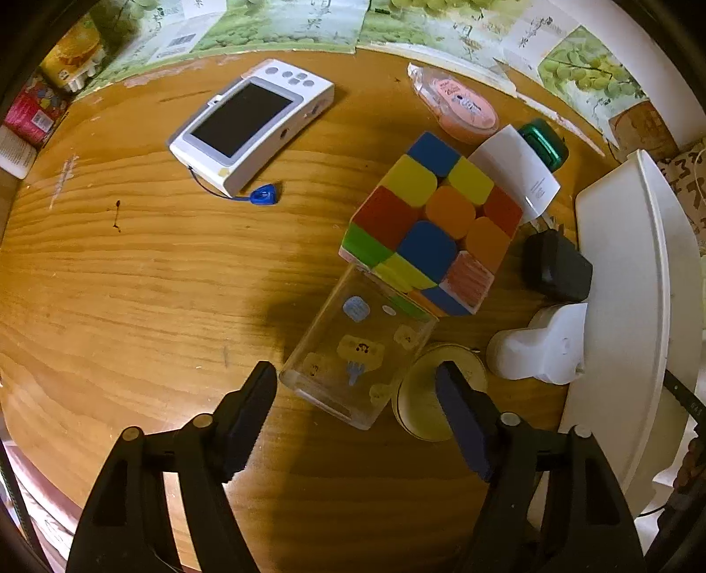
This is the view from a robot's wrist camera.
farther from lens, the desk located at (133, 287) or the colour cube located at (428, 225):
desk
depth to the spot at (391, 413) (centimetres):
13.7
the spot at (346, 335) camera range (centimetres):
10.9
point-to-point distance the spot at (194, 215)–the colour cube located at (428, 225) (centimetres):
12.6
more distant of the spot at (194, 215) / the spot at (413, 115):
spot at (413, 115)
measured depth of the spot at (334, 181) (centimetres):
14.2
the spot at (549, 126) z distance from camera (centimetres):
12.6
